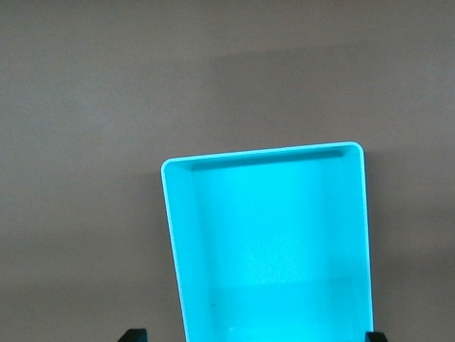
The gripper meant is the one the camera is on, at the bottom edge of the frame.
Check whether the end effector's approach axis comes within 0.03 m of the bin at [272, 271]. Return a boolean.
false
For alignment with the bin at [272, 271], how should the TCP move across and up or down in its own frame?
0.002 m left / 0.080 m down
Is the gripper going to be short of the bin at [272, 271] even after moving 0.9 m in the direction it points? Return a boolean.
false
